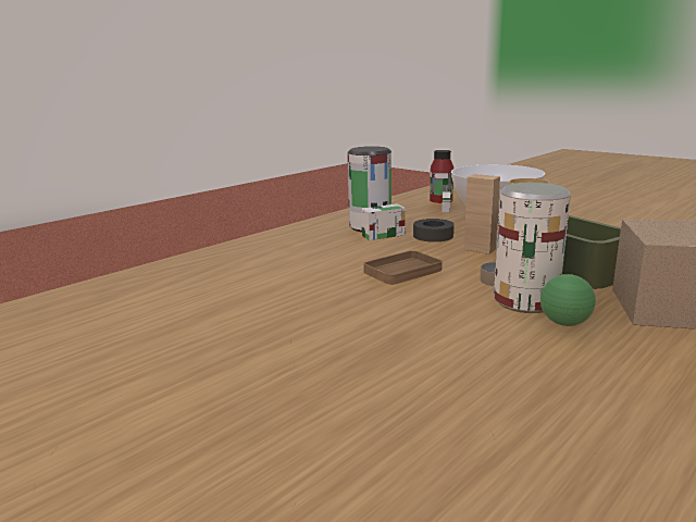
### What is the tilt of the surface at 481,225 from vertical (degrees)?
0 deg

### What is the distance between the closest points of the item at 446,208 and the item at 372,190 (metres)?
0.114 m

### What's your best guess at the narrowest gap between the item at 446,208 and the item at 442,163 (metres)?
0.011 m

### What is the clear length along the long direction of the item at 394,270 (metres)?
0.080 m

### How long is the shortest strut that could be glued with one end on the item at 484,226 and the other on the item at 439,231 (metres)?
0.039 m

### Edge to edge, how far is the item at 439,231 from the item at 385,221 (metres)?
0.012 m

